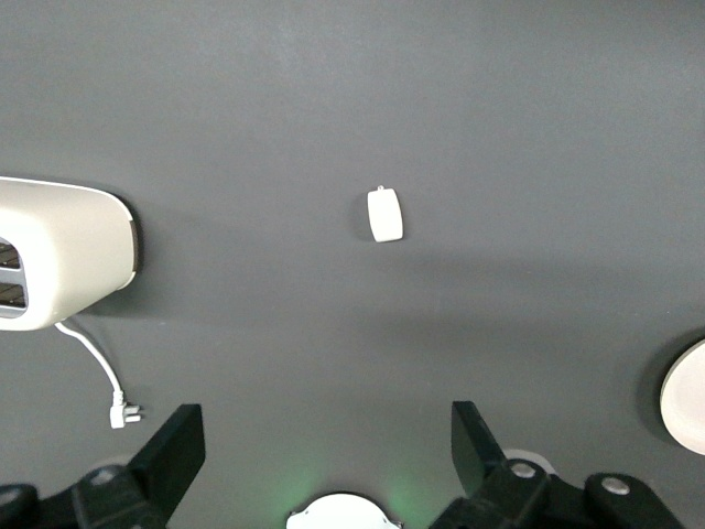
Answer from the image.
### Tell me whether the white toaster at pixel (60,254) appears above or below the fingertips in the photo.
Above.

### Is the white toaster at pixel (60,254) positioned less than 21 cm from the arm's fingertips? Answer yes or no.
No.

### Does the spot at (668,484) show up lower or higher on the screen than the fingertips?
Lower.

